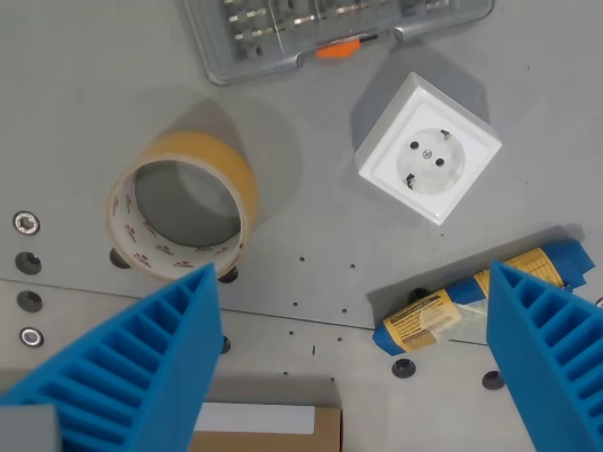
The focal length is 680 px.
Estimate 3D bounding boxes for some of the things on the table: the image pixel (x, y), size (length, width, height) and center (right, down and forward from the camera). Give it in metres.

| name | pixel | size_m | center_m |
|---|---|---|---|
| white power socket | [424, 150] | [0.064, 0.063, 0.050] | [0.075, -0.050, 0.415] |
| yellow tape roll | [133, 238] | [0.087, 0.083, 0.051] | [-0.072, -0.013, 0.439] |

